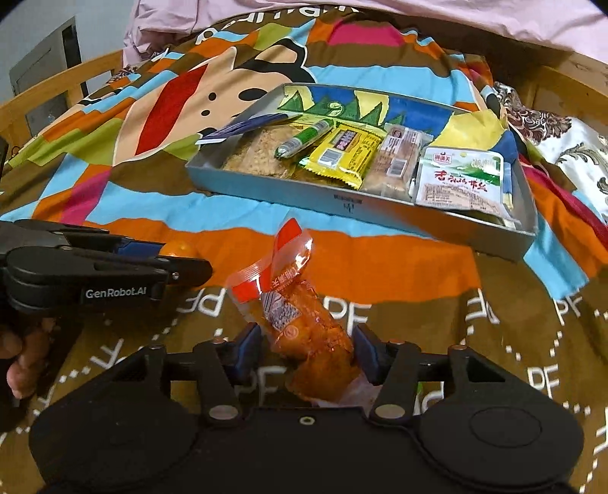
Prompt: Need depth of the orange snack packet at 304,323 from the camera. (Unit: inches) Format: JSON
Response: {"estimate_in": 5.0}

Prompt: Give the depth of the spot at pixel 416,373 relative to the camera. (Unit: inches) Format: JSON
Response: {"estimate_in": 2.9}

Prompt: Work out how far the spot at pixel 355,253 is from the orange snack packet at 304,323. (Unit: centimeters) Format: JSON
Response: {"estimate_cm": 10.1}

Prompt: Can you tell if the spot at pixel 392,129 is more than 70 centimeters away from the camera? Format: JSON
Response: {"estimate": false}

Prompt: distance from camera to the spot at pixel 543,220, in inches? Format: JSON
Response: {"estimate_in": 7.9}

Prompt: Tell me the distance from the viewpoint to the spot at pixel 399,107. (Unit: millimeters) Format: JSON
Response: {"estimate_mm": 356}

